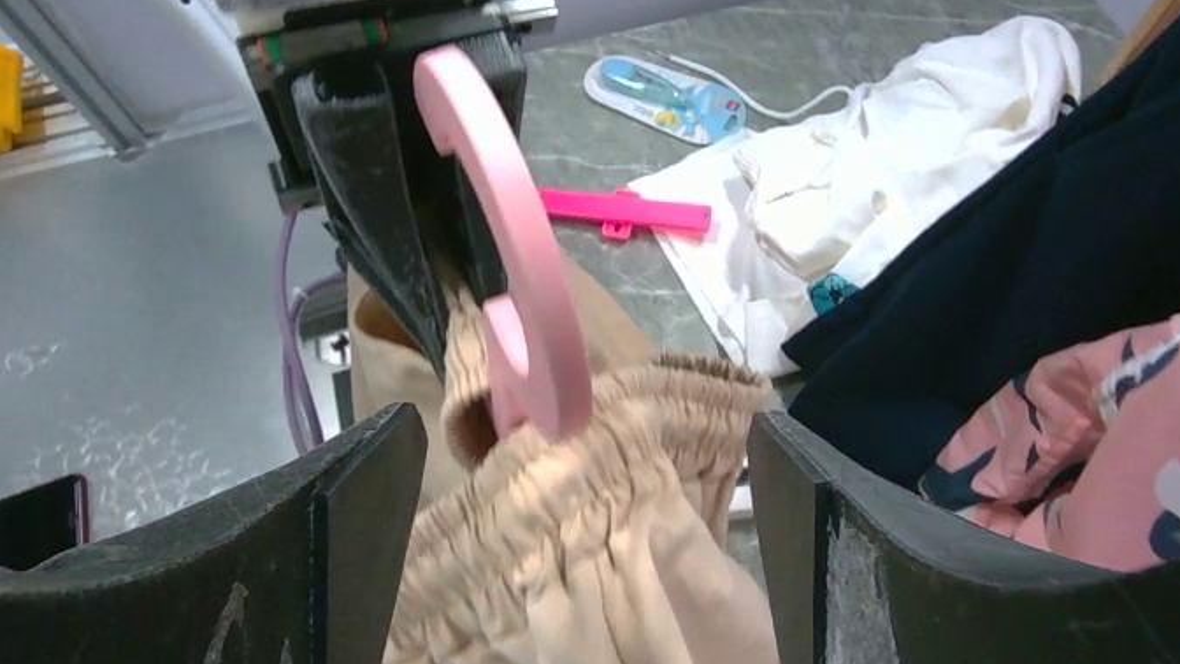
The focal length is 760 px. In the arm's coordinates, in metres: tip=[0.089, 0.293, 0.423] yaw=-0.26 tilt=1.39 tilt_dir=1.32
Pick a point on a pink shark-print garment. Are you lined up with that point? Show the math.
Pink shark-print garment: at (1163, 441)
Spot straight below the gripper: (625, 661)
Error right in the picture: about 0.182 m
Error up in the picture: about 0.034 m
Picture right, in the arm's axes = (cos(yaw), sin(yaw)) = (cos(-0.26), sin(-0.26)) = (0.966, -0.257)
Picture up, in the arm's axes = (-sin(yaw), cos(yaw)) = (0.257, 0.966)
Move = error right * picture right + error up * picture up = 0.182 * (0.966, -0.257) + 0.034 * (0.257, 0.966) = (0.185, -0.014) m
New position = tip + move = (0.089, 0.293) + (0.185, -0.014) = (0.274, 0.279) m
Length of the move = sqrt(0.185^2 + (-0.014)^2) = 0.186 m
Lined up (within 0.02 m)? 0.186 >= 0.02, so no
